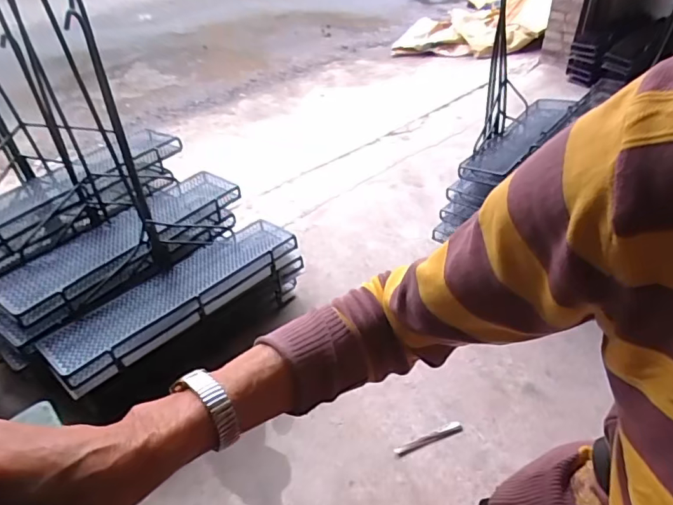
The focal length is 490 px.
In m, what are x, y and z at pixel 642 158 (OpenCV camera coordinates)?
(0.122, -0.038, 0.187)

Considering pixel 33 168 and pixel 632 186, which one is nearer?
pixel 632 186

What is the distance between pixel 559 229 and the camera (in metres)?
0.230

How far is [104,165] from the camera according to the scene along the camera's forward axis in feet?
4.432

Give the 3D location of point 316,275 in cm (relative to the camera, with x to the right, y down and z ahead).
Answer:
(-6.4, 7.6, 164.9)

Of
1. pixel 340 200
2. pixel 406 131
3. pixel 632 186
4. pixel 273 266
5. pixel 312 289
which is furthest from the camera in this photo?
pixel 406 131

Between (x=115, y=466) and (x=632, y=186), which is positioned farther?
(x=115, y=466)

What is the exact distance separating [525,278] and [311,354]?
165 millimetres

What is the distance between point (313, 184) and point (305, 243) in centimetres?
43.5

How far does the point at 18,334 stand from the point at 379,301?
39.91 inches

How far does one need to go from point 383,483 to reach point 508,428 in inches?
12.68

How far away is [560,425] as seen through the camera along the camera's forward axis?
1110mm

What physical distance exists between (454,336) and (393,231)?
1.468 m

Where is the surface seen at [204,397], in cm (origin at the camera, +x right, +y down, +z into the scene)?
(-8.5, 9.4, 32.0)

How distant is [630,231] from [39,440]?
1.012ft

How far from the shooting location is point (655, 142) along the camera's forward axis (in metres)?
0.184

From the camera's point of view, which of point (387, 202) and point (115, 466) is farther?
point (387, 202)

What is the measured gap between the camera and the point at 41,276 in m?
1.163

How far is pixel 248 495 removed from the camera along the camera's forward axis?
103.2 cm

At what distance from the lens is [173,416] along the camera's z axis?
12.29 inches

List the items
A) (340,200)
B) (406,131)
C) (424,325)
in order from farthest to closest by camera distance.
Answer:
(406,131), (340,200), (424,325)

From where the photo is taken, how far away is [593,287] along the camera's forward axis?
0.782 feet

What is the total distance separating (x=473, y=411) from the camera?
1.155 meters
